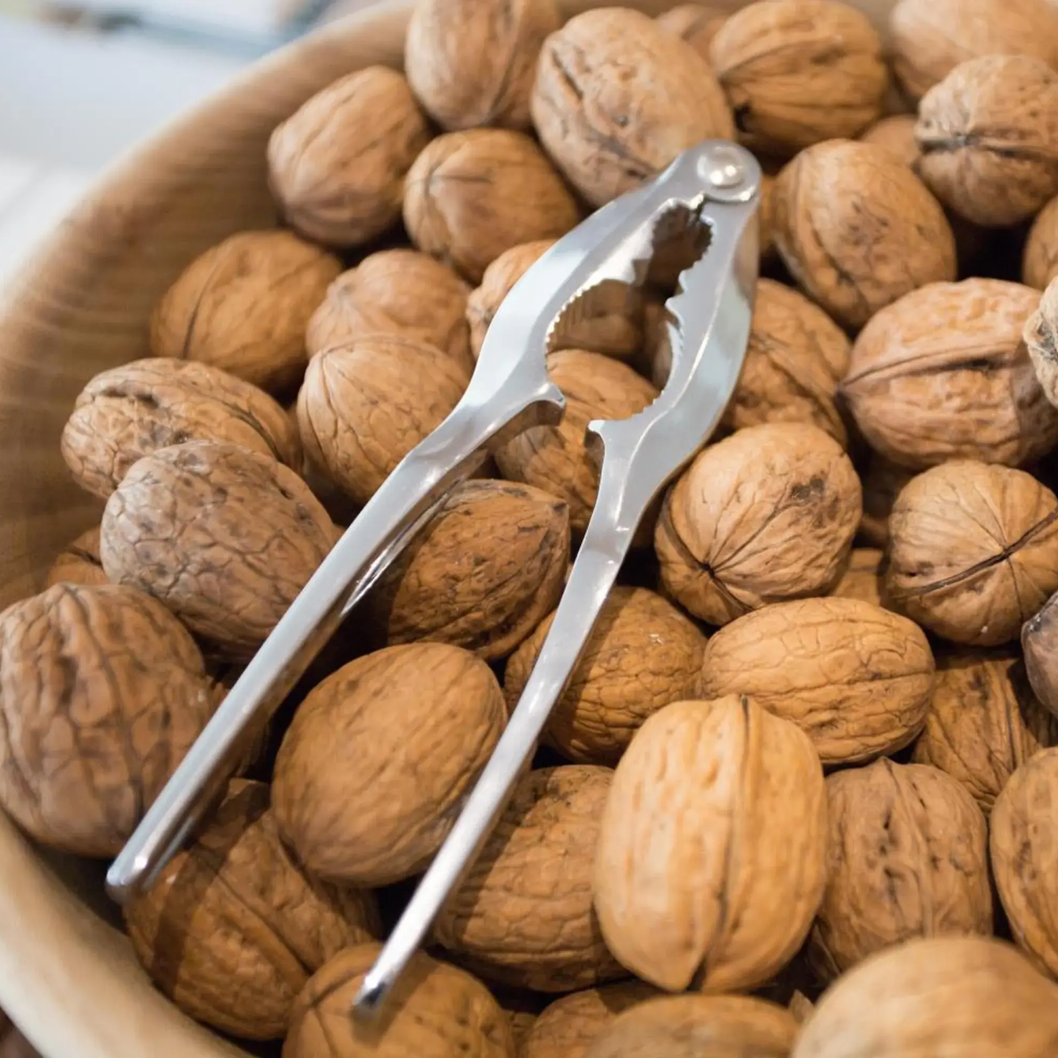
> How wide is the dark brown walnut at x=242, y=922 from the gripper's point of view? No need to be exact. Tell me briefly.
It's about 4 cm across.
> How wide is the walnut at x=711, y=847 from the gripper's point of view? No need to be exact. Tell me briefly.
It's about 3 cm across.
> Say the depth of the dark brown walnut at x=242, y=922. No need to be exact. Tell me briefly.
Estimated at 25 cm.
